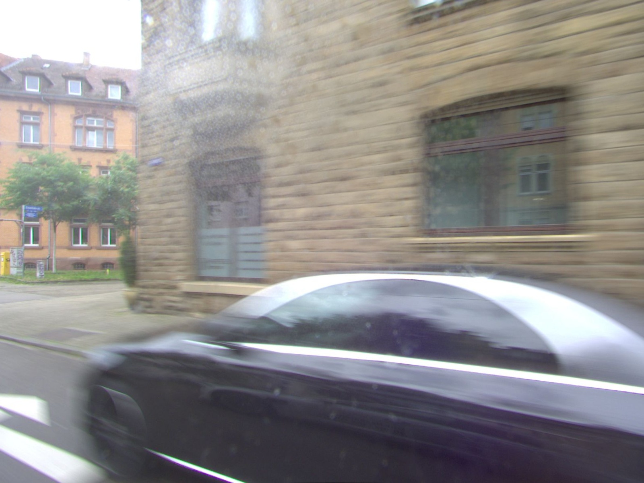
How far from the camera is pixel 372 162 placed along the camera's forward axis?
21.4ft

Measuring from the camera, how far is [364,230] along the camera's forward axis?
658 centimetres

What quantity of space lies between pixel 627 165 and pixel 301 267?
196 inches

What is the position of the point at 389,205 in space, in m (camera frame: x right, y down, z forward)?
(1.09, -0.56, 6.36)

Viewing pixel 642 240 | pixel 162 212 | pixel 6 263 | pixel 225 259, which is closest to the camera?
pixel 642 240

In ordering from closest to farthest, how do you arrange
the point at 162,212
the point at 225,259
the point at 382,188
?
the point at 382,188
the point at 225,259
the point at 162,212

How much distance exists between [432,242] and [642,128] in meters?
2.88

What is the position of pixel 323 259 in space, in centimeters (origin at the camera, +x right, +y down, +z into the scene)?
(3, 31, 696)

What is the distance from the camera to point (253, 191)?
50.8 feet

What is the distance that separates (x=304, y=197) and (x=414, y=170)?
208 cm

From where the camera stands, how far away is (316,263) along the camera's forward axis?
7.04 m

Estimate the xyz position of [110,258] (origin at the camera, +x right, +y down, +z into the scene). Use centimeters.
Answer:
(-1661, 128, 3159)

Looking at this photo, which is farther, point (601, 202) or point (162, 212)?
point (162, 212)

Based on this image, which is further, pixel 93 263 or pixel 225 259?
pixel 93 263

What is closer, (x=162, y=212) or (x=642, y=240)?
(x=642, y=240)

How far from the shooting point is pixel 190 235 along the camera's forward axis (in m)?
8.84

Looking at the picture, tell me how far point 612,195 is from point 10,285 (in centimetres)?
2223

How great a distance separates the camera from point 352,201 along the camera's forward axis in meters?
6.71

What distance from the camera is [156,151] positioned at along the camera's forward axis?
30.7ft

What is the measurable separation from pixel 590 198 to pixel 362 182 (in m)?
3.25

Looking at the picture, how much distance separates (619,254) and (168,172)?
8.51m

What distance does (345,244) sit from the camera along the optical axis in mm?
6735

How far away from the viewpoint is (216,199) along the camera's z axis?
493 inches
